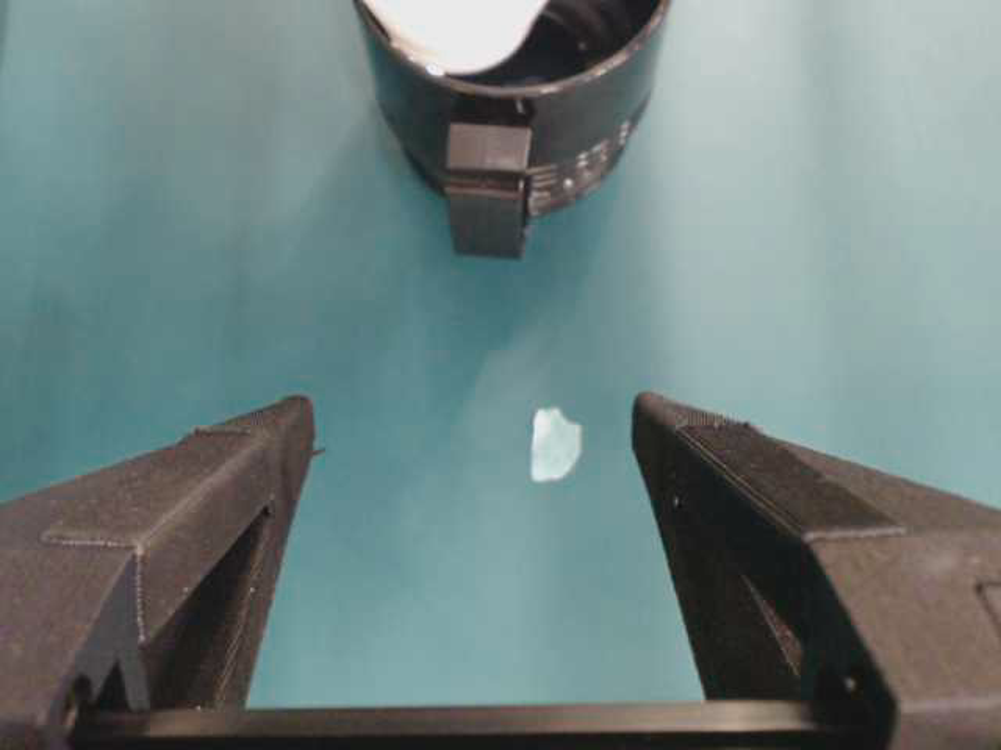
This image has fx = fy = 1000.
Measure the width of the small pale scrap seen at (557,438) from the image.
=> 12 mm
The small pale scrap seen at (557,438) length?
=> 18 mm
